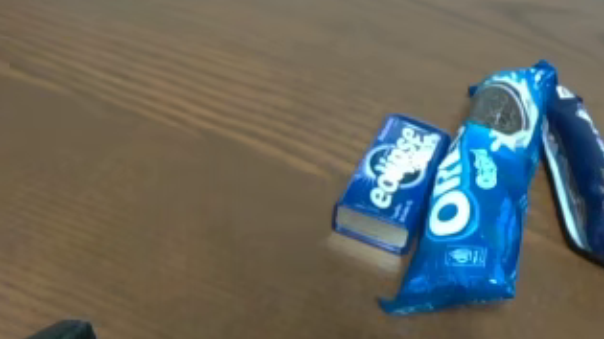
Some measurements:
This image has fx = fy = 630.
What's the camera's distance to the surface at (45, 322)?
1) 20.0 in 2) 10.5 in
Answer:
2) 10.5 in
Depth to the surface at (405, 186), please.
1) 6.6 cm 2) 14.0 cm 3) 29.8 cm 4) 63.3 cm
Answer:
3) 29.8 cm
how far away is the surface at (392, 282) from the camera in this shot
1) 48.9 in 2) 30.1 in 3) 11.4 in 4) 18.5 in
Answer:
3) 11.4 in
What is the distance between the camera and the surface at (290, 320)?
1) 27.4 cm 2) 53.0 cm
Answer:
1) 27.4 cm
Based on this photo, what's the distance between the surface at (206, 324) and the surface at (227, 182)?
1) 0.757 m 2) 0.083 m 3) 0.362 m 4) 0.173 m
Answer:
2) 0.083 m
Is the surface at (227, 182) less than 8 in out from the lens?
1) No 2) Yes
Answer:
1) No
